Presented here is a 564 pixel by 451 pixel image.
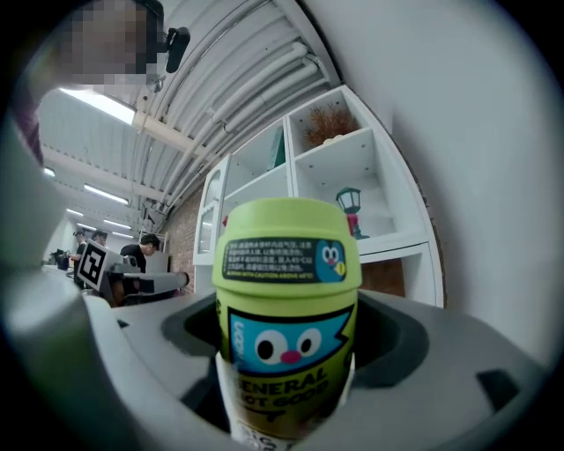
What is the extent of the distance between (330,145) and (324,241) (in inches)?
15.37

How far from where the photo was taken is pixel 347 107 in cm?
43.7

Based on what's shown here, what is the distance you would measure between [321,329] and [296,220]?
0.07 meters

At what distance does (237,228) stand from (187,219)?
2.43 m

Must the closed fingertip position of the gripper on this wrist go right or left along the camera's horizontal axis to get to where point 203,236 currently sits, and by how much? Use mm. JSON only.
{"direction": "left", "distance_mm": 450}

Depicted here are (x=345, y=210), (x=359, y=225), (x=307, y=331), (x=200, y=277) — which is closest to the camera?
(x=307, y=331)

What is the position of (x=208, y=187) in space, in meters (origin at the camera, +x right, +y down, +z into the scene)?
(-0.516, -0.252, 0.812)

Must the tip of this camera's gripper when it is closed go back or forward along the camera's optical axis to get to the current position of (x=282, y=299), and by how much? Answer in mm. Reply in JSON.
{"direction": "back", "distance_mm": 43}

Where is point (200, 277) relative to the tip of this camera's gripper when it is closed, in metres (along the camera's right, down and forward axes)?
(-0.497, 0.263, 0.582)

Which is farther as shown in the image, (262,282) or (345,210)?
(345,210)

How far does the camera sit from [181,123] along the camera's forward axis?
4.132 feet

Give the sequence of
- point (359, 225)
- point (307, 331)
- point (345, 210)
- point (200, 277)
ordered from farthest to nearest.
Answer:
1. point (200, 277)
2. point (359, 225)
3. point (345, 210)
4. point (307, 331)

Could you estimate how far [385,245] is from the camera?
8.85 inches

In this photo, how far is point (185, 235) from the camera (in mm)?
1802

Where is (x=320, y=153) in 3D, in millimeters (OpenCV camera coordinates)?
(113, -224, 386)

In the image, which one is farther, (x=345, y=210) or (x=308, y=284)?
(x=345, y=210)

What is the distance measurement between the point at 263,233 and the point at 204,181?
2238 mm

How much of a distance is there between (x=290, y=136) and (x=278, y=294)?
0.55m

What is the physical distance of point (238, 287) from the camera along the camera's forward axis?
6.8 centimetres

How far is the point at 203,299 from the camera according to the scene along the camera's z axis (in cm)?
8.1

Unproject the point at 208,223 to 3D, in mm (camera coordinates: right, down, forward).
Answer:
(-417, -5, 669)

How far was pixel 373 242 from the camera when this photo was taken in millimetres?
240

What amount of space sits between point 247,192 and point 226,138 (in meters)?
1.14

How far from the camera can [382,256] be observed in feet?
0.73

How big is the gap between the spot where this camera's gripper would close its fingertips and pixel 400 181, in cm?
33.6

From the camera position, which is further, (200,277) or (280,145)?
(200,277)

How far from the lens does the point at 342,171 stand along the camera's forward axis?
18.33 inches
